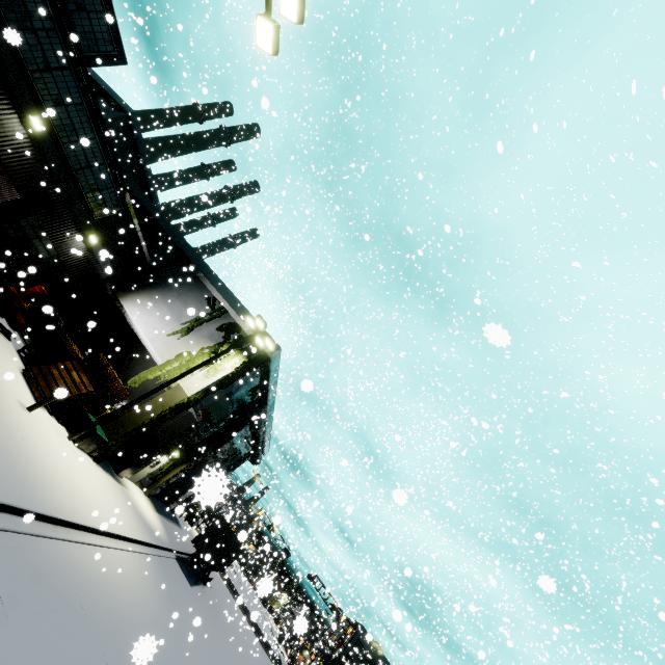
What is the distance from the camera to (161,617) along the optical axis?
1270 cm

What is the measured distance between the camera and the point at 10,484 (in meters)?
7.61

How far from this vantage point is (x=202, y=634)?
16.8 m

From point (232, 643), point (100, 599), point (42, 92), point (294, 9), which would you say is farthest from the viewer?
point (232, 643)

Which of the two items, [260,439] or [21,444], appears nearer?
[21,444]

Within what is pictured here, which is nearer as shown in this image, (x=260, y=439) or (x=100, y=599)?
(x=100, y=599)

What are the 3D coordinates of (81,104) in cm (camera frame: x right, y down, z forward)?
(-1079, -981, 1430)

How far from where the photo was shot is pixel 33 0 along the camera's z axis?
11562mm

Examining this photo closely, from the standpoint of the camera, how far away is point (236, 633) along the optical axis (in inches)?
1060

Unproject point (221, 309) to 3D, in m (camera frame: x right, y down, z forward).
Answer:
(-7.39, -1.56, 22.20)

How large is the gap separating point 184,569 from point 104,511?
1335 cm

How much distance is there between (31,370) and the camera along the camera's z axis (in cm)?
1432

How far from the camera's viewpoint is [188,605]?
58.3 feet

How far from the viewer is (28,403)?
476 inches

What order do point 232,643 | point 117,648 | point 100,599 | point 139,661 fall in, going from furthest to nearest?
point 232,643 > point 100,599 > point 117,648 > point 139,661

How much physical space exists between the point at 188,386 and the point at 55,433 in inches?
243

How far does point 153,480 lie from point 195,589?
7705 mm

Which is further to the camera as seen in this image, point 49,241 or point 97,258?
point 97,258

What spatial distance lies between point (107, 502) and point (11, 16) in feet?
60.0

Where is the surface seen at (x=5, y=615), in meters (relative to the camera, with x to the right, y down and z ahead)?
(-5.51, 4.77, 5.61)

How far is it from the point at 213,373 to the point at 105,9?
17.6 m

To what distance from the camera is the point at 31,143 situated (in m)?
14.0

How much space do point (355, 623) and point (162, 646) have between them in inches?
3454
